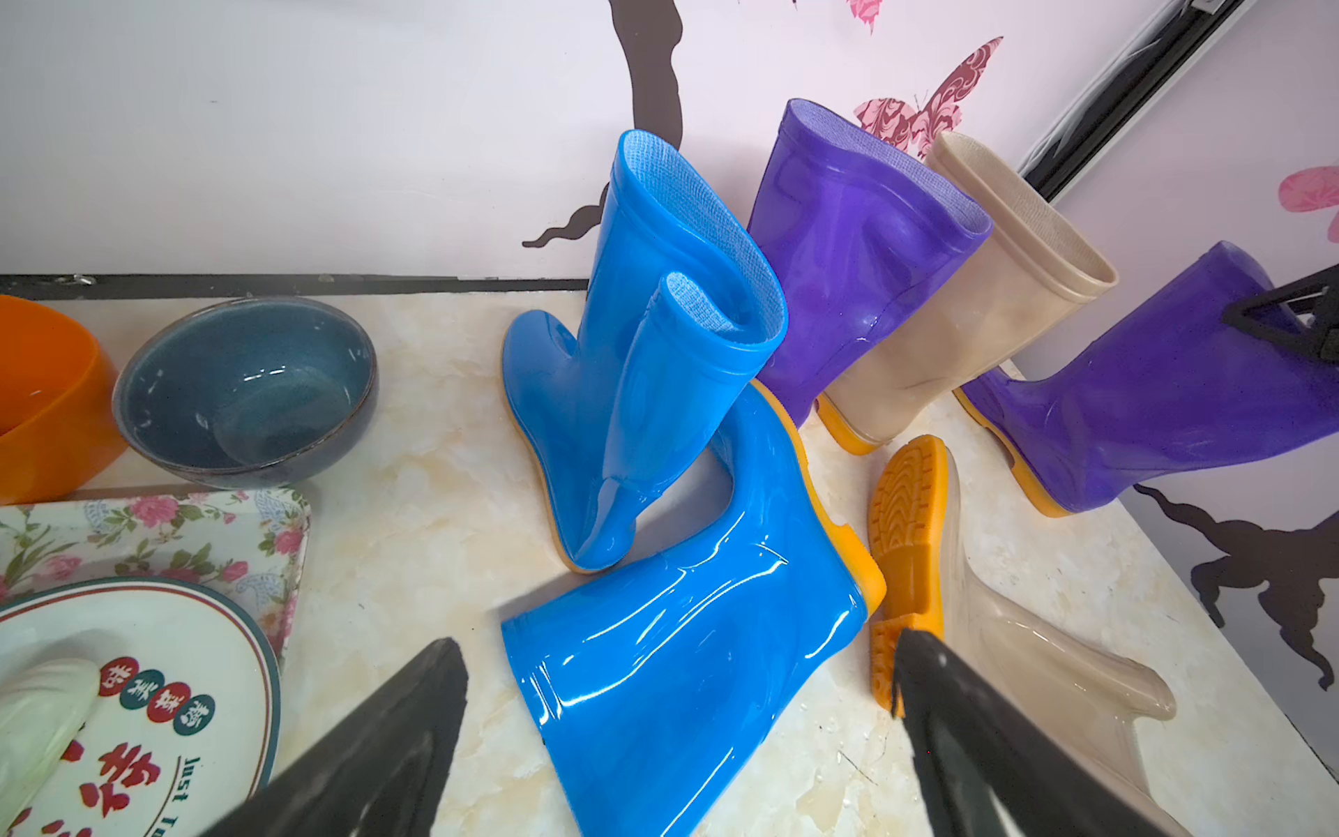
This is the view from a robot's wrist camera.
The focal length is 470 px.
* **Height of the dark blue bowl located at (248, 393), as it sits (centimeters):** 6.8
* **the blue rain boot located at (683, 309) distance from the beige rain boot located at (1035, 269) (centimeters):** 28.7
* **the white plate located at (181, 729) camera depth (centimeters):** 26.0
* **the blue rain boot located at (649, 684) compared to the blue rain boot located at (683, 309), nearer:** blue rain boot located at (683, 309)
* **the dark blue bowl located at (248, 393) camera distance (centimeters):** 35.3
